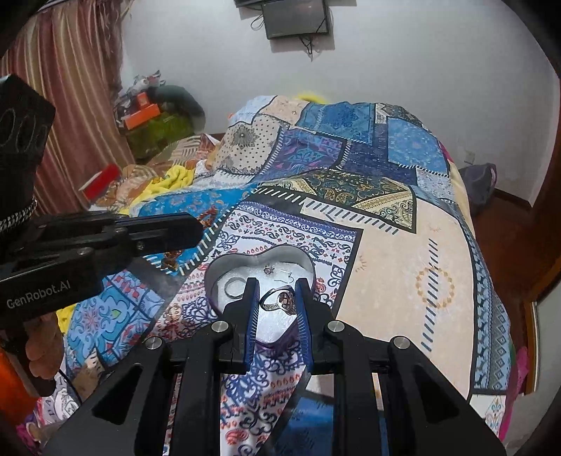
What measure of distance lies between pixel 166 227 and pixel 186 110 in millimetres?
1808

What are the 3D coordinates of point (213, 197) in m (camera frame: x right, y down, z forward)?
(-0.101, -0.057, 0.350)

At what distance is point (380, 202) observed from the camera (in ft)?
0.909

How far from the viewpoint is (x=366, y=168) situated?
0.509 m

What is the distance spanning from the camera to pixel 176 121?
146.4 cm

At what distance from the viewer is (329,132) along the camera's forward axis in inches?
24.87

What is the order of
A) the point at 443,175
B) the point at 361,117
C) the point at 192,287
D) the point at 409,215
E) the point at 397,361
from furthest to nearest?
the point at 361,117 → the point at 443,175 → the point at 409,215 → the point at 192,287 → the point at 397,361

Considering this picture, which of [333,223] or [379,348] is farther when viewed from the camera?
[333,223]

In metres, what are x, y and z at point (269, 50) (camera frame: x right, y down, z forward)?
(-0.025, -1.211, 1.067)

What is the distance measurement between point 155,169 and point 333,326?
1.201 meters

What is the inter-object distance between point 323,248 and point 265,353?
0.133 meters

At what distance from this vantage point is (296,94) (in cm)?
126.6

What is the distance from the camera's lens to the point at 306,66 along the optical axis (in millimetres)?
1090

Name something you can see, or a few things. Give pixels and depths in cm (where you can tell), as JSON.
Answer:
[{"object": "plain ring", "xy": [234, 287]}, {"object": "silver ring", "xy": [279, 301]}, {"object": "patchwork quilt", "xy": [403, 281], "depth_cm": 20.2}, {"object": "purple heart-shaped tin", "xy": [224, 261], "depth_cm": 20.3}, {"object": "earring hook", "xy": [288, 278], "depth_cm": 19.6}, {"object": "small stud", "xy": [268, 270], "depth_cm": 20.2}]

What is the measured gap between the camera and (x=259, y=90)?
131.8 cm

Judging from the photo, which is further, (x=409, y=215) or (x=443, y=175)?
(x=443, y=175)

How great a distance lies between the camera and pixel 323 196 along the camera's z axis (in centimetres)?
29.2

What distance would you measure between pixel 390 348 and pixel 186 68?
2.007m
